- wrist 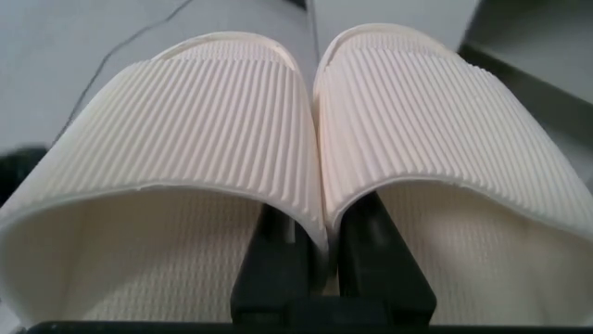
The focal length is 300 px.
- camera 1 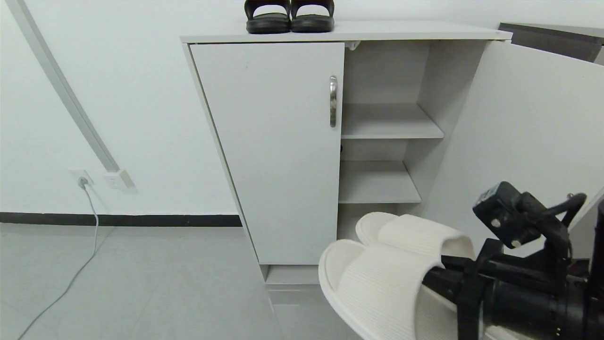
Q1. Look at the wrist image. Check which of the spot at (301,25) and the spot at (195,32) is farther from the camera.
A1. the spot at (195,32)

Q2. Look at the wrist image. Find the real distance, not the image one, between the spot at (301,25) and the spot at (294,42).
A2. ~53 millimeters

